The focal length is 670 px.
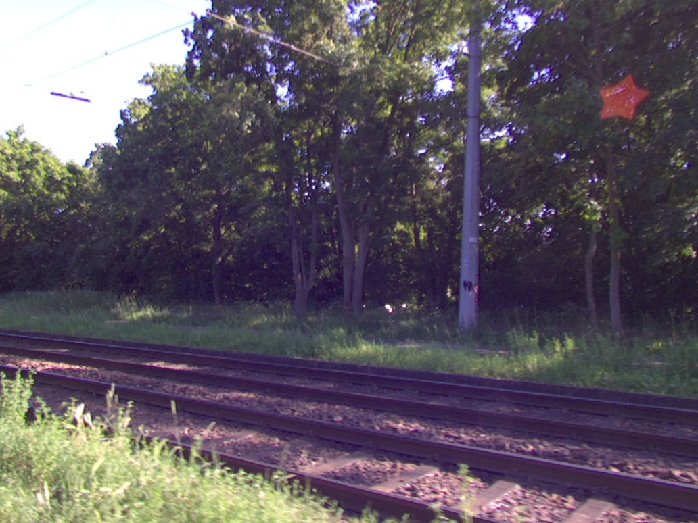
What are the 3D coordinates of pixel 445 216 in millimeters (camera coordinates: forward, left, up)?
(28182, -3869, 1777)

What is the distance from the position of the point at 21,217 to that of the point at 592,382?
41.9 m

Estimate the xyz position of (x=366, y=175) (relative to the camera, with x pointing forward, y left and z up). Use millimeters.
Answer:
(20837, -494, 2556)

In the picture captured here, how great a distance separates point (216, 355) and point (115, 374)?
2365mm

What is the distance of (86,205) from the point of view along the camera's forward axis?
42.9 metres

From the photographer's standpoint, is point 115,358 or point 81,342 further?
point 81,342

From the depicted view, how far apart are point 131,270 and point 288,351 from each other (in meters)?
28.0

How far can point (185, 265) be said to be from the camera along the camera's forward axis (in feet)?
113

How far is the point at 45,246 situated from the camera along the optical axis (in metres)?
46.9

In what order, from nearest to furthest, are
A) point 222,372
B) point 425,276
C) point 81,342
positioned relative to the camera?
point 222,372, point 81,342, point 425,276

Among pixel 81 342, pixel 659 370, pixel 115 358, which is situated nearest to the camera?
pixel 659 370

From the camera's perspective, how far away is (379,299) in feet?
96.0

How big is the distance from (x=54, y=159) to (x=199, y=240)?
2318 centimetres

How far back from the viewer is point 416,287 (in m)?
32.9

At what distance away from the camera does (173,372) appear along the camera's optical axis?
11.5 metres

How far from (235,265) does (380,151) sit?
52.2ft

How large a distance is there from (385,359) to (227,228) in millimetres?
26048

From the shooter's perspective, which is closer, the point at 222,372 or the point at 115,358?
the point at 222,372

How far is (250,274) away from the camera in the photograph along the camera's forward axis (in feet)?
113

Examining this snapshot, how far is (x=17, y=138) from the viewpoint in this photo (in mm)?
45509

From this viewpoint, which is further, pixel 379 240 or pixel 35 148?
pixel 35 148

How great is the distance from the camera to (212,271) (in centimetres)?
3254

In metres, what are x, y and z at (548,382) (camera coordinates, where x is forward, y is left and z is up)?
(9.39, -2.64, -1.59)
